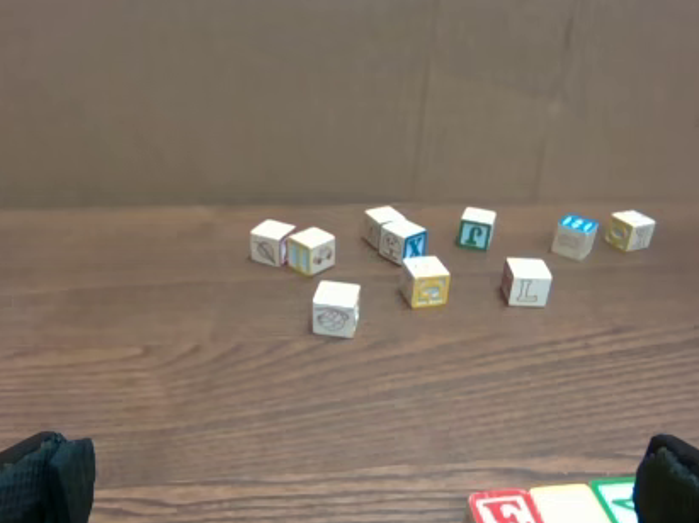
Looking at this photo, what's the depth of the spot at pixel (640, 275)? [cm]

50.6 cm

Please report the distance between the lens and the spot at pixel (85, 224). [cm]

55.7 cm

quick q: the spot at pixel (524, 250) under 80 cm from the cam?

yes

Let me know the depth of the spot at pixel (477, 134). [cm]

61.1 cm

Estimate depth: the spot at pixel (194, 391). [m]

0.351 m

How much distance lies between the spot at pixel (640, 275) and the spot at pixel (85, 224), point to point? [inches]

21.2 in

